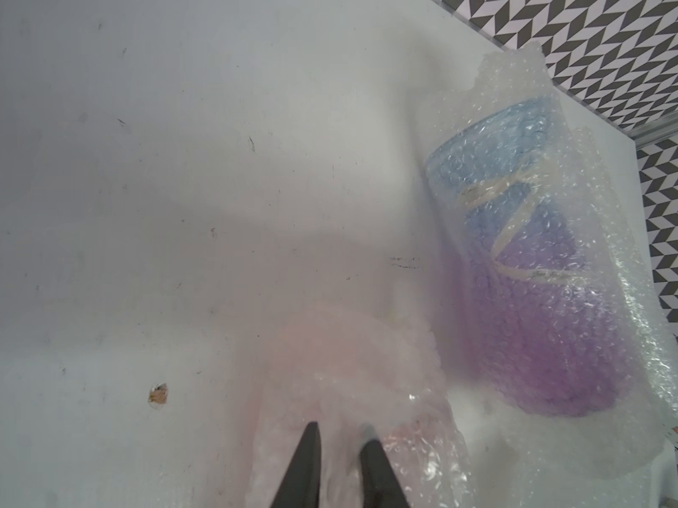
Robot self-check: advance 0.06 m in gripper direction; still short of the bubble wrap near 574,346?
yep
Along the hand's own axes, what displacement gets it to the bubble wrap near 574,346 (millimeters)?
right: 187, then down: 54, then forward: 94
